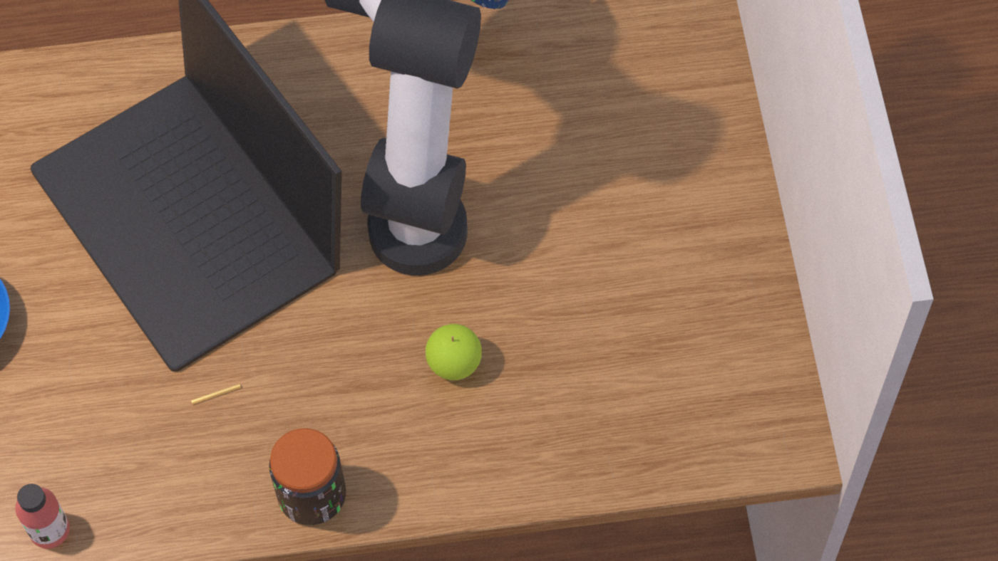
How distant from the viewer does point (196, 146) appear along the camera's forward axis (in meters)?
2.678

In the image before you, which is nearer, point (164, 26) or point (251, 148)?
point (251, 148)

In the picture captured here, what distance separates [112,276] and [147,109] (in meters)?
0.244

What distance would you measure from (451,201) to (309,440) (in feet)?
1.124

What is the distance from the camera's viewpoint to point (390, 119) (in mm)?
2436

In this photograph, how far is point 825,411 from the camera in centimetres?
251.0

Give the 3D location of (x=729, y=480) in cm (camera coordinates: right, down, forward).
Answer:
(27.1, 23.5, 247.1)

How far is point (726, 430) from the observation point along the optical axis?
2500 mm

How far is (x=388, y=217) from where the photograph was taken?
251.5 centimetres

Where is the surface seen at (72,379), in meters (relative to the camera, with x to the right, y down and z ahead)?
(-0.515, 0.119, 2.542)

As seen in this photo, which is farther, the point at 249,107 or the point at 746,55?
the point at 746,55

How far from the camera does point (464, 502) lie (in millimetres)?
2462

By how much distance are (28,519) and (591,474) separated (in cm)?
64.8

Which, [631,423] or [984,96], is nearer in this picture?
[631,423]

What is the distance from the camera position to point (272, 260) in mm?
2599

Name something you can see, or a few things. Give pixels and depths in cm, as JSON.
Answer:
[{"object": "jar", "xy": [307, 476], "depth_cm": 235.9}]

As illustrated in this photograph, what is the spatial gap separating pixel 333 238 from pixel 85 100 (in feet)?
1.410

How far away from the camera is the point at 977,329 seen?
3363 mm
